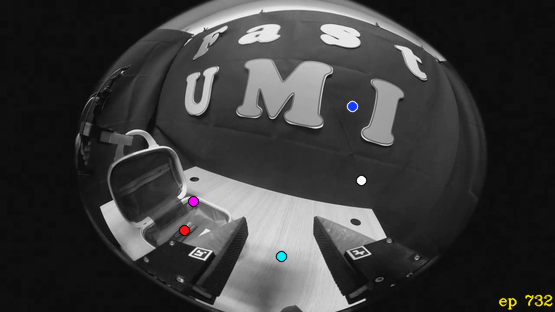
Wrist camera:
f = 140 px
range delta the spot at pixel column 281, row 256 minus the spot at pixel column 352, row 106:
-11.0 cm
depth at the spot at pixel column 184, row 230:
29.1 cm
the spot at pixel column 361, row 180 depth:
52.8 cm
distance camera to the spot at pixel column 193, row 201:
41.0 cm
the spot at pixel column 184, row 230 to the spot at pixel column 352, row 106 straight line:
73.0 cm
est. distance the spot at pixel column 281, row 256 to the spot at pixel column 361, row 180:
46.0 cm
